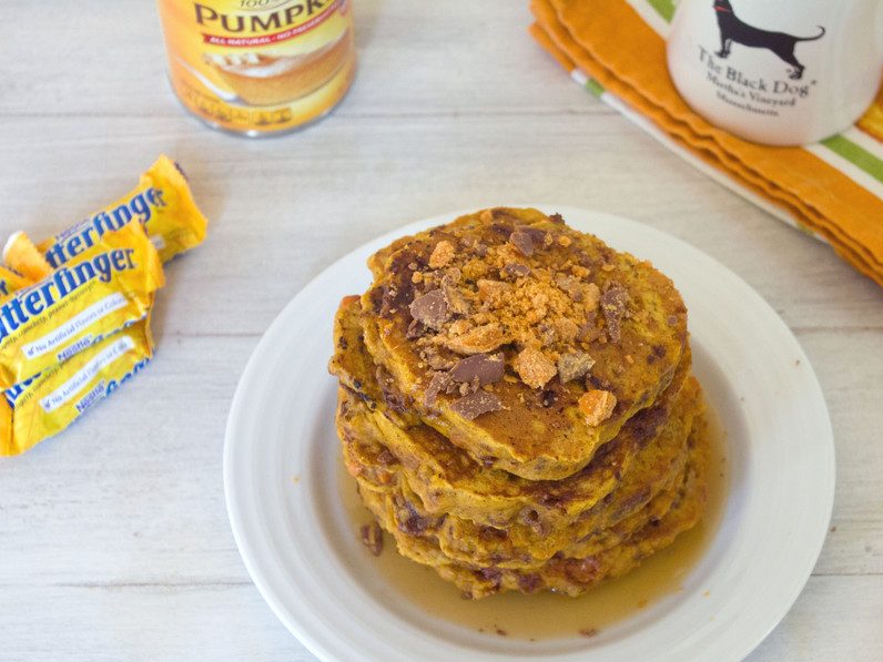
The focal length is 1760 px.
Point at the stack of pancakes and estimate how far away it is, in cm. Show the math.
Position in the image: (521, 406)
Edge pixels: (395, 242), (641, 559)
Size in the image = sqrt((641 - 395)**2 + (559 - 242)**2) = 401 px
Actual size ~ 13.6 cm
Depth = focal length * actual size / size in the image = 1760 * 13.6 / 401 = 59.7 cm
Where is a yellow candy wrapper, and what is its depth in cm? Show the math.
Position in the image: (144, 205)
Edge pixels: (40, 251), (192, 199)
Size in the image = sqrt((192 - 40)**2 + (251 - 199)**2) = 161 px
Actual size ~ 6.6 cm
Depth = focal length * actual size / size in the image = 1760 * 6.6 / 161 = 72.1 cm
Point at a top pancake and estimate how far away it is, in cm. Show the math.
Position in the image: (521, 337)
Edge pixels: (363, 298), (673, 374)
Size in the image = sqrt((673 - 363)**2 + (374 - 298)**2) = 319 px
Actual size ~ 10.7 cm
Depth = focal length * actual size / size in the image = 1760 * 10.7 / 319 = 59.0 cm
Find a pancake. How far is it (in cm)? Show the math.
Position in the image: (495, 486)
Edge pixels: (342, 431), (672, 469)
Size in the image = sqrt((672 - 342)**2 + (469 - 431)**2) = 332 px
Actual size ~ 11.3 cm
Depth = focal length * actual size / size in the image = 1760 * 11.3 / 332 = 59.9 cm
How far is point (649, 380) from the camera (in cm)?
59.0
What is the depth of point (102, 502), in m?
0.678
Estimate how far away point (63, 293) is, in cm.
67.6
